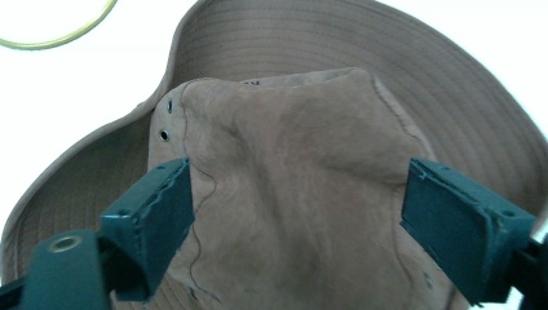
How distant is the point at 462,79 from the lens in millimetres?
207

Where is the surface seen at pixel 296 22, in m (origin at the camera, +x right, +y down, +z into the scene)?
(0.020, -0.112, 0.238)

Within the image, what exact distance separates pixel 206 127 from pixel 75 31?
0.713 feet

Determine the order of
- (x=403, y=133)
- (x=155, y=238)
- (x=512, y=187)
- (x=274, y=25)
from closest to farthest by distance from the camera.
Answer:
1. (x=155, y=238)
2. (x=403, y=133)
3. (x=512, y=187)
4. (x=274, y=25)

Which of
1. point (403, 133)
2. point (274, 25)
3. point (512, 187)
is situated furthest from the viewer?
point (274, 25)

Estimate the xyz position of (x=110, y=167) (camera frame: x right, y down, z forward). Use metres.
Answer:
(-0.115, 0.009, 0.197)

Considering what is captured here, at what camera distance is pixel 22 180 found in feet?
0.79

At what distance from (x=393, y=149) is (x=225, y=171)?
9.0 cm

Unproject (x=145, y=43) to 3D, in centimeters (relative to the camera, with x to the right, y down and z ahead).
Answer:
(-12.2, -10.6, 26.5)

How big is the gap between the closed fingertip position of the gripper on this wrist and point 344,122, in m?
0.05

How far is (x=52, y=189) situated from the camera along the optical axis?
17.0cm

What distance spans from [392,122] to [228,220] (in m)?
0.10

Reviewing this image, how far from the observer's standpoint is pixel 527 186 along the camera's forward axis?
18.7cm

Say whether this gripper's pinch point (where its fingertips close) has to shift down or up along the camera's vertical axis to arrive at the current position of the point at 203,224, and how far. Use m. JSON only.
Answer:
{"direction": "down", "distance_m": 0.032}

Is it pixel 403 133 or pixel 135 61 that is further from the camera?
pixel 135 61

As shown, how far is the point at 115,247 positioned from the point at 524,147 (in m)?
0.24

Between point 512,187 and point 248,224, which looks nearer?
point 248,224

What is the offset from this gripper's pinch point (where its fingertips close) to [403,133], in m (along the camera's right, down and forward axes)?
(0.057, -0.017, 0.029)

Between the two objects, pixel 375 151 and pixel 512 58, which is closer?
pixel 375 151

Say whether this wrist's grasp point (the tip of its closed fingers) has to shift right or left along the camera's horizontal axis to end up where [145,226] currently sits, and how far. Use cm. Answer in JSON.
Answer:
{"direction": "left", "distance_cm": 3.9}

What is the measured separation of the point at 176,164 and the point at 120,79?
0.21 metres

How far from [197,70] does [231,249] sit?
0.476 ft

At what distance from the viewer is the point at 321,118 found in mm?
150

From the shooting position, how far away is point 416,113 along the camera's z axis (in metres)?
0.23

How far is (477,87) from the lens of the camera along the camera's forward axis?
203 millimetres

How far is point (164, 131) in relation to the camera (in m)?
0.17

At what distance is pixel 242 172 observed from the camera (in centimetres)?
15.8
